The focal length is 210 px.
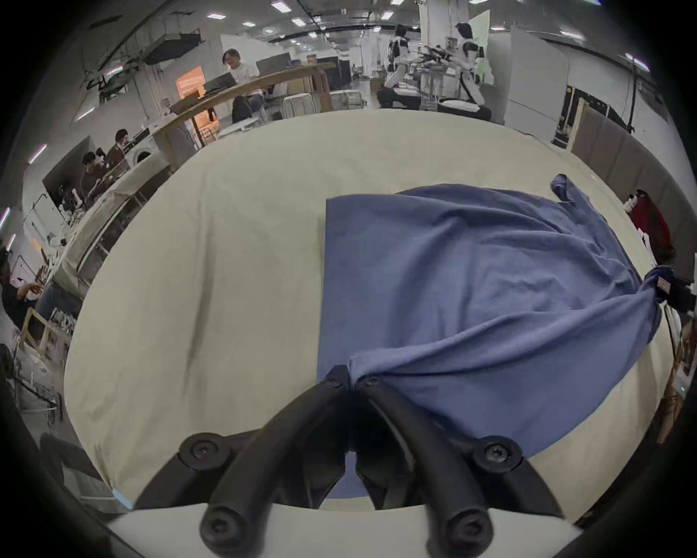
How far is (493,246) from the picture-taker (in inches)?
7.63

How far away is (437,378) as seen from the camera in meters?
0.146

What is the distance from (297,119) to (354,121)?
0.287 m

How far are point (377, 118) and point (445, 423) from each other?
0.767 meters

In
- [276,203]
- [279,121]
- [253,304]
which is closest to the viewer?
[253,304]

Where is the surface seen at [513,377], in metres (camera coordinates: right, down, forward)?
(0.145, 0.087, 0.132)

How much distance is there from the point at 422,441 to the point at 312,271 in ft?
0.547

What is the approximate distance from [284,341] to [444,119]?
0.839 meters

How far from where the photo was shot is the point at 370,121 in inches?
20.26

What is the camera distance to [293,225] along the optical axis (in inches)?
9.54

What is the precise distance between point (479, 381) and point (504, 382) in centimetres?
2.7

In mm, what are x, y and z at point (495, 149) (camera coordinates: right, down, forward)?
(386, -343, 383)

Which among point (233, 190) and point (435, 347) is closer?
point (435, 347)

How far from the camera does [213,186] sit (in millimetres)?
364

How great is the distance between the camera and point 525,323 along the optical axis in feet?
0.488

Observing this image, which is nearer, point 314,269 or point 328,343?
point 328,343

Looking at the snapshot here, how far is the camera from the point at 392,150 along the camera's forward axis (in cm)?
35.8

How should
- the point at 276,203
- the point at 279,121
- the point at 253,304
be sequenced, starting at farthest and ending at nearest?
the point at 279,121 → the point at 276,203 → the point at 253,304

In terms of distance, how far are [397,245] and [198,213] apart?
35.1cm

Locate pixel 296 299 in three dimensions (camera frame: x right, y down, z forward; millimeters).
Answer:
(-47, 18, 183)

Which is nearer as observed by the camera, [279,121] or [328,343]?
[328,343]

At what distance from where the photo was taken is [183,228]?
0.283m

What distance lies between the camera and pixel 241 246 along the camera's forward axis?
0.761ft
